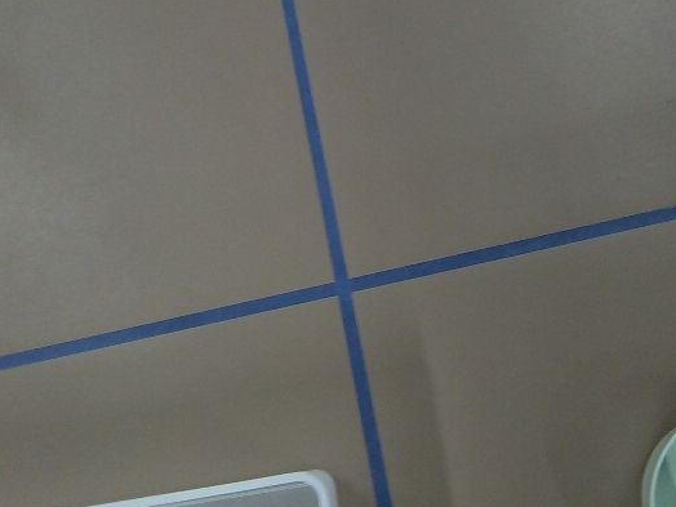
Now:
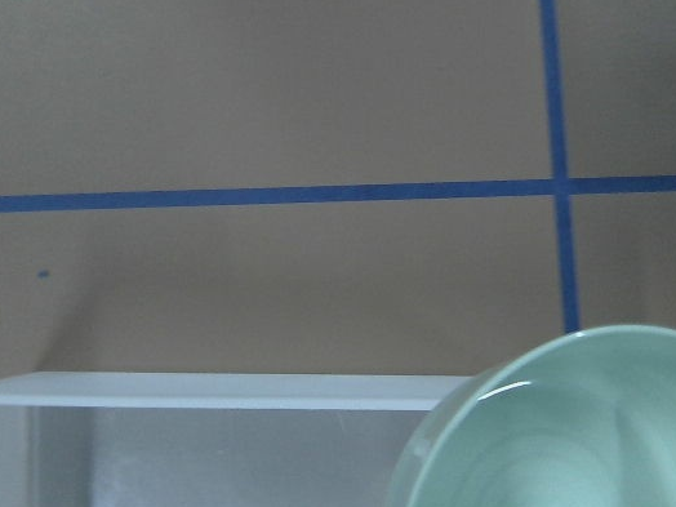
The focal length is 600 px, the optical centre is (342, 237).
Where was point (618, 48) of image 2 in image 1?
[372, 164]
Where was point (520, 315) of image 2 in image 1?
[324, 409]
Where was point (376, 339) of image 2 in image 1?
[198, 455]
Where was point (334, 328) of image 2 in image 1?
[161, 451]
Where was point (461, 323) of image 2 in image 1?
[272, 426]
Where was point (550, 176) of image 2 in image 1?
[332, 279]
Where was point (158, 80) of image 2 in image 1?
[4, 264]
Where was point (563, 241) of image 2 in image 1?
[352, 335]
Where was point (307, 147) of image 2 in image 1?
[125, 295]
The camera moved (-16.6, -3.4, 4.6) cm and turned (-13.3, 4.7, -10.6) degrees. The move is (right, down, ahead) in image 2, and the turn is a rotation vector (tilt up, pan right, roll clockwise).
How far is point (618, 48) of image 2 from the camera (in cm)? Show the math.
In image 1: (372, 164)
Lens distortion: small
Without the rotation = (372, 164) rotated by (13.3, -4.7, 10.6) degrees = (350, 19)
Parallax in x = 350 − 618 = -268 px
Pixels from centre = 350 − 342 = 8 px
Depth = (focal length × move right − pixels from centre × move ahead) ÷ parallax = (600 × (-16.6) − 8 × 4.6) ÷ (-268) = (-9960 − 36.8) ÷ (-268) = -9996.8 ÷ (-268) = 37.3 cm
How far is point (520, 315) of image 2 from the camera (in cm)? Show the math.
In image 1: (324, 409)
Lens distortion: small
Without the rotation = (324, 409) rotated by (13.3, -4.7, 10.6) degrees = (258, 256)
Parallax in x = 258 − 520 = -262 px
Pixels from centre = 258 − 342 = -84 px
Depth = (focal length × move right − pixels from centre × move ahead) ÷ parallax = (600 × (-16.6) − (-84) × 4.6) ÷ (-262) = (-9960 − (-386.4)) ÷ (-262) = -9573.6 ÷ (-262) = 36.5 cm
